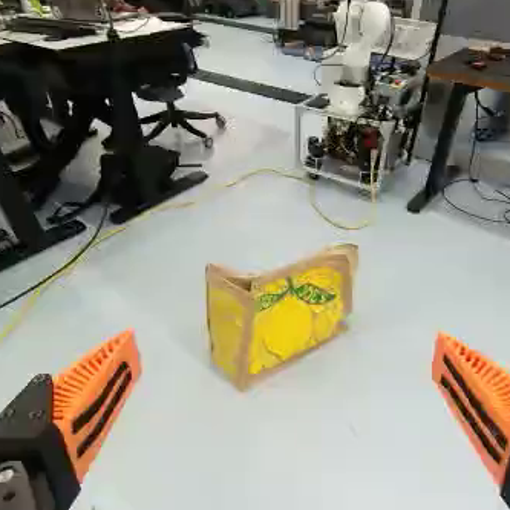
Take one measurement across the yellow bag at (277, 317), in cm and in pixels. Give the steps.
True span ≈ 45.7 cm
Edge pixels: (207, 329), (351, 306)
Apparent span = sqrt((351 - 207)^2 + (329 - 306)^2) = 146 px
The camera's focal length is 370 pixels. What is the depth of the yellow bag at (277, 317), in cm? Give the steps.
Depth = focal length * true span / apparent span = 370 * 45.7 / 146 = 115.8 cm
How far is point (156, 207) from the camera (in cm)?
181.5
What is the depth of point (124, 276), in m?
1.446
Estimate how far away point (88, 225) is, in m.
1.690
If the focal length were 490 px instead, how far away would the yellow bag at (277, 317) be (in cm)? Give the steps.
Depth = focal length * true span / apparent span = 490 * 45.7 / 146 = 153.4 cm
